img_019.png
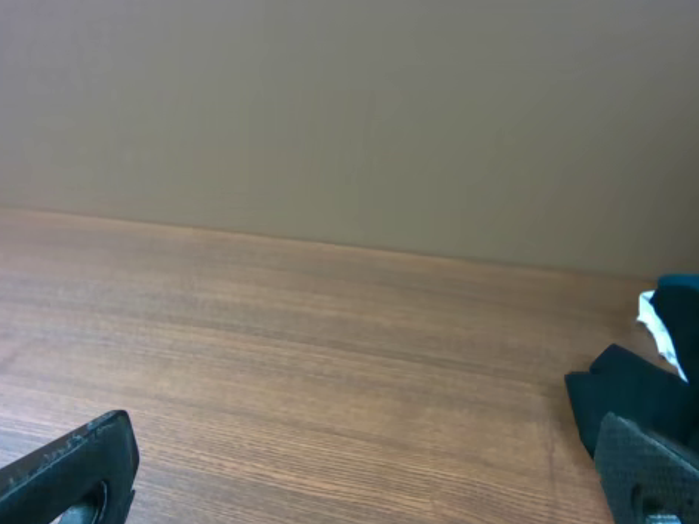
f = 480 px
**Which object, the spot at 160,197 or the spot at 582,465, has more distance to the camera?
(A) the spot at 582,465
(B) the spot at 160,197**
B

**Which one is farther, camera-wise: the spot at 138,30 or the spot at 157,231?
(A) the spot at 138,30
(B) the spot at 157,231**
B

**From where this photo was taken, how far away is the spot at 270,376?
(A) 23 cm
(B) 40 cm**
B

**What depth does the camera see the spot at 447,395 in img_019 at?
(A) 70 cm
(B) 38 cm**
B

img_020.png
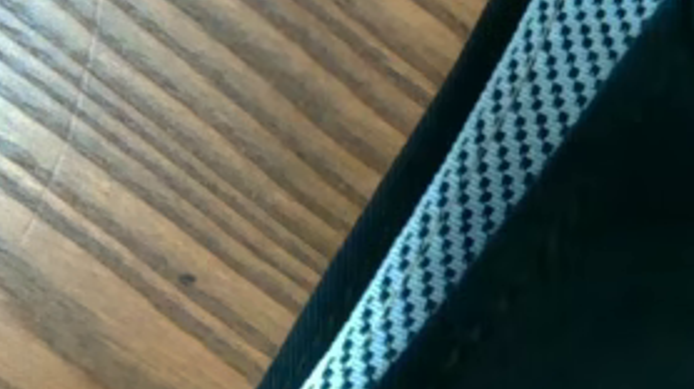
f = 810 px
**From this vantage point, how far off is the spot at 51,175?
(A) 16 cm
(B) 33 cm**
A

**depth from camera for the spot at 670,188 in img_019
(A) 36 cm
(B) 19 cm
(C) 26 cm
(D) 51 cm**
D

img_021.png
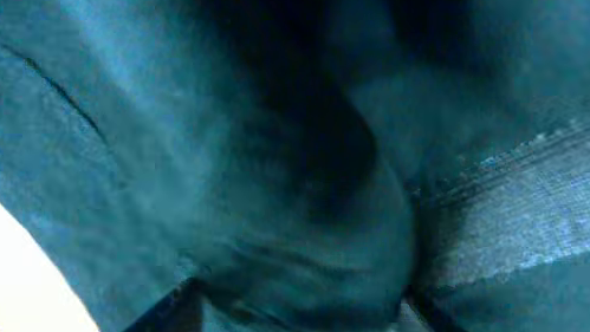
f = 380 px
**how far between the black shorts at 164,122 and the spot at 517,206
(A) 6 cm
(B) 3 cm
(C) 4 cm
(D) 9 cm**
D

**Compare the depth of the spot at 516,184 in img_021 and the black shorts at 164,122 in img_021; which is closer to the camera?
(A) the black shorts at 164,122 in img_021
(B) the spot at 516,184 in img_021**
B

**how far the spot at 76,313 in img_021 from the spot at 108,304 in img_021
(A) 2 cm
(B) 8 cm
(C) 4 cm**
C

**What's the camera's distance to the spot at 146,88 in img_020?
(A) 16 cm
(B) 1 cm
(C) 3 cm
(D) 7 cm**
A

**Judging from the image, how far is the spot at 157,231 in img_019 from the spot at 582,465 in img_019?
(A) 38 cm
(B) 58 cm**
B

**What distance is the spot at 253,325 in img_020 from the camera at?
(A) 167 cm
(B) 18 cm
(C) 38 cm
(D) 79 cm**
B

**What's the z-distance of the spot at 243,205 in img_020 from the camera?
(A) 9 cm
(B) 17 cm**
B

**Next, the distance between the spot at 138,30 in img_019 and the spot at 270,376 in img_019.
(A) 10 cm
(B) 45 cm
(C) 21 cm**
B

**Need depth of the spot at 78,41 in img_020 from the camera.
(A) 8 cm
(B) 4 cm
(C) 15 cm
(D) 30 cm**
C

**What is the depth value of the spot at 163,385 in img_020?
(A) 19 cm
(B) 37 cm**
A

